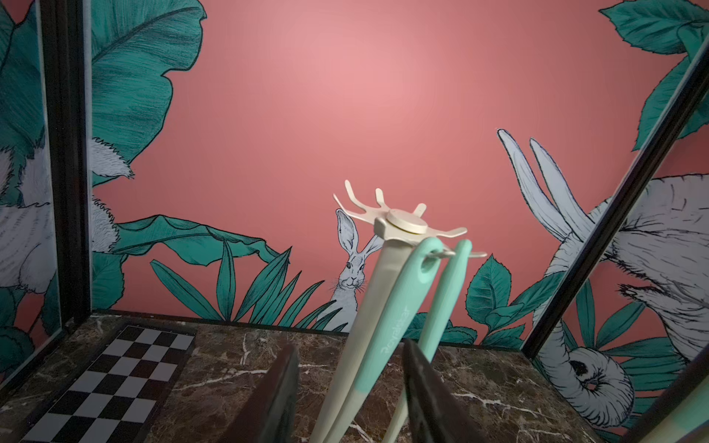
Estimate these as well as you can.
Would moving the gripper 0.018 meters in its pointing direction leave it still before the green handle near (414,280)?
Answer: yes
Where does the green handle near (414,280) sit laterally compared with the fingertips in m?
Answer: 0.04 meters right to line up with the green handle near (414,280).
